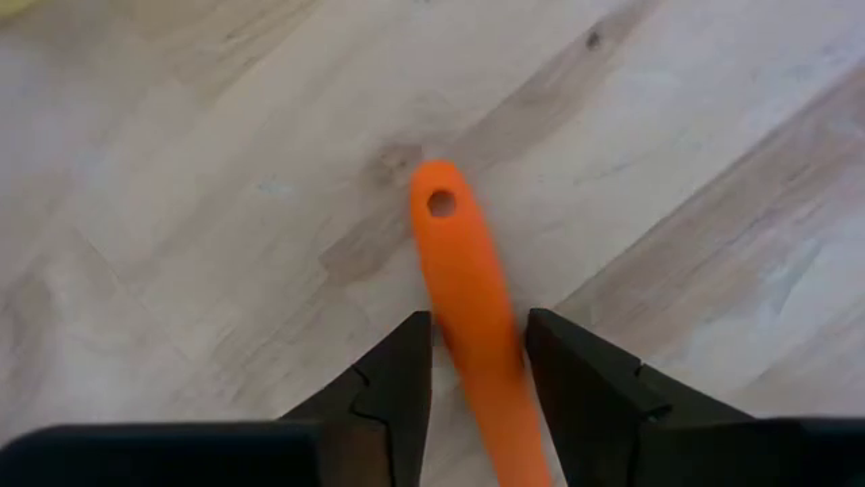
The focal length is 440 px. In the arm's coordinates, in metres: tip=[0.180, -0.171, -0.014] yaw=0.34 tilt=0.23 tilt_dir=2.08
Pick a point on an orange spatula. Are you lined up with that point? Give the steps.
Orange spatula: pixel (466, 311)
Going straight down, the gripper lands at: (476, 324)
Offset right in the image ≈ -0.003 m
Offset up in the image ≈ 0.004 m
Image right, in the arm's axes = (cos(yaw), sin(yaw)) = (cos(0.34), sin(0.34)) = (0.943, 0.333)
Image up, in the arm's axes = (-sin(yaw), cos(yaw)) = (-0.333, 0.943)
Move = offset right * image right + offset up * image up = -0.003 * (0.943, 0.333) + 0.004 * (-0.333, 0.943) = (-0.004, 0.003) m
Target = tip + move = (0.180, -0.171) + (-0.004, 0.003) = (0.176, -0.168) m
Length of the move = sqrt((-0.004)^2 + 0.003^2) = 0.005 m
Lined up (within 0.02 m)? 0.005 < 0.02, so yes
